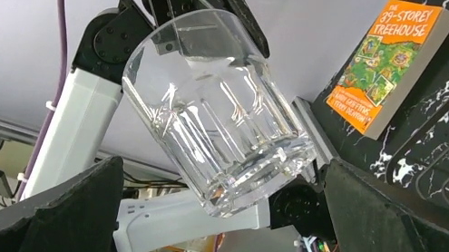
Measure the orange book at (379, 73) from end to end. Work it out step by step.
Physical size ≈ 19.6 cm
Opposite edges: (348, 121), (426, 5)
Size in the image = √((426 - 348)² + (121 - 5)²) = 140 px
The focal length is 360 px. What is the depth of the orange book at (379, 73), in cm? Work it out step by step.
Distance from the camera = focal length · physical size / size in the image = 360 · 19.6 / 140 = 50.4 cm
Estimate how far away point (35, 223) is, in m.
0.083
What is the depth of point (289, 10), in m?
0.671
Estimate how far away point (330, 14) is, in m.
0.683
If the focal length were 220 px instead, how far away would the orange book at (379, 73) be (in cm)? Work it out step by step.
Distance from the camera = focal length · physical size / size in the image = 220 · 19.6 / 140 = 30.8 cm
